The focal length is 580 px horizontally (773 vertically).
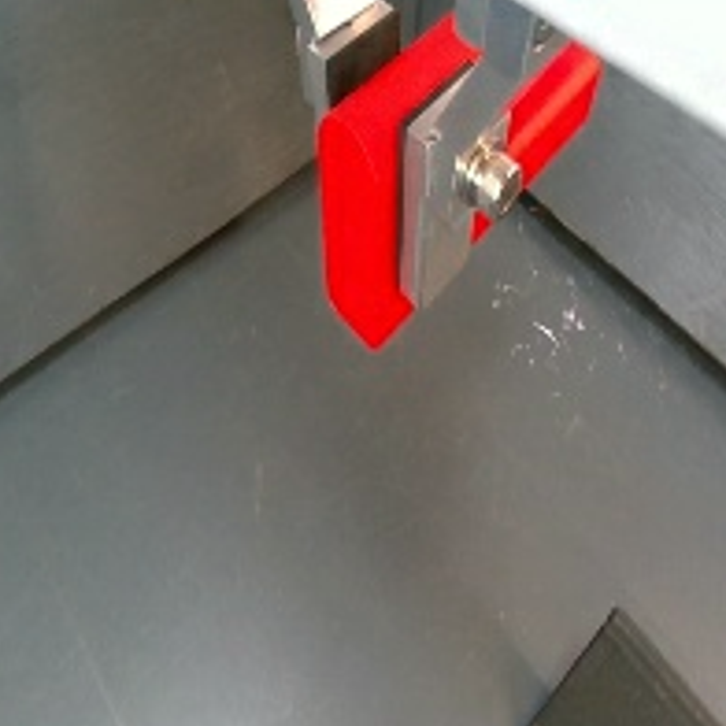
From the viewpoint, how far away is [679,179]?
0.858ft

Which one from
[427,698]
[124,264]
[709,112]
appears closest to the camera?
[709,112]

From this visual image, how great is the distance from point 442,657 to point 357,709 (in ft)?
0.107

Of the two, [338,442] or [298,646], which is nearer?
[298,646]

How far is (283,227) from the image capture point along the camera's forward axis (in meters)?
0.289

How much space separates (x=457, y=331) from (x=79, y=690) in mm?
182

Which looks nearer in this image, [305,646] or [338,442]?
[305,646]

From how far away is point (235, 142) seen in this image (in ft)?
0.906

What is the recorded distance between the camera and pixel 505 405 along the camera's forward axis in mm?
251

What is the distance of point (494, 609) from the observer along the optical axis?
0.213m

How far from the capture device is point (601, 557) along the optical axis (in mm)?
224

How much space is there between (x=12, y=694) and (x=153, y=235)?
5.71 inches

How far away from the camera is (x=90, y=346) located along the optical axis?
0.253 meters

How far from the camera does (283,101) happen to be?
0.943ft

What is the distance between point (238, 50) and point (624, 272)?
200 millimetres

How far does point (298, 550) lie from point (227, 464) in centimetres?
4.0

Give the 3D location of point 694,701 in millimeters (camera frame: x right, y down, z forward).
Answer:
(96, 74, 168)

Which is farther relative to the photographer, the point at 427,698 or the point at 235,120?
the point at 235,120

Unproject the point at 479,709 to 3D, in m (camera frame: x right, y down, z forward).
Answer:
(0.040, 0.089, 0.198)

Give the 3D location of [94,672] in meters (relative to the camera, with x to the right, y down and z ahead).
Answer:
(-0.091, 0.079, 0.197)

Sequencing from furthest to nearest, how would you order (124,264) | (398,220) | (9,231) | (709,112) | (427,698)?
1. (124,264)
2. (9,231)
3. (427,698)
4. (398,220)
5. (709,112)

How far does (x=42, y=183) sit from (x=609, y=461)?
0.250 m

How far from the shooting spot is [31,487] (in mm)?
224
